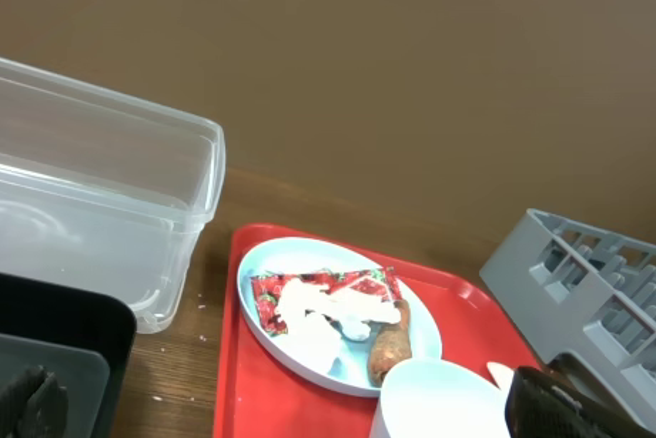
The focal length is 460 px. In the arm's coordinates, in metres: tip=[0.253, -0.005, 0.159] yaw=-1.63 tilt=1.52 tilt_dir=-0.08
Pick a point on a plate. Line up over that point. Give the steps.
Plate: at (360, 377)
Spot straight below the gripper: below the picture
Offset right in the picture ~ 0.117 m
Offset up in the picture ~ 0.183 m
Picture right, in the arm's axes = (cos(yaw), sin(yaw)) = (cos(-1.63), sin(-1.63)) = (-0.059, -0.998)
Picture up, in the arm's axes = (-sin(yaw), cos(yaw)) = (0.998, -0.059)
Move = offset right * picture right + offset up * picture up = 0.117 * (-0.059, -0.998) + 0.183 * (0.998, -0.059) = (0.176, -0.128) m
Goal = tip + move = (0.253, -0.005) + (0.176, -0.128) = (0.429, -0.133) m
Distance to move = sqrt(0.176**2 + (-0.128)**2) = 0.218 m
Lined up before the move (within 0.02 m)? 0.218 >= 0.02, so no
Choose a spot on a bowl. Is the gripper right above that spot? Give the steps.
Bowl: at (442, 425)
Spot straight below the gripper: below the picture
Offset right in the picture ~ 0.171 m
Offset up in the picture ~ 0.147 m
Picture right, in the arm's axes = (cos(yaw), sin(yaw)) = (cos(-1.63), sin(-1.63)) = (-0.059, -0.998)
Picture up, in the arm's axes = (-sin(yaw), cos(yaw)) = (0.998, -0.059)
Move = offset right * picture right + offset up * picture up = 0.171 * (-0.059, -0.998) + 0.147 * (0.998, -0.059) = (0.137, -0.179) m
Goal = tip + move = (0.253, -0.005) + (0.137, -0.179) = (0.390, -0.184) m
Distance to move = sqrt(0.137**2 + (-0.179)**2) = 0.225 m
Lined up (within 0.02 m)? 0.225 >= 0.02, so no
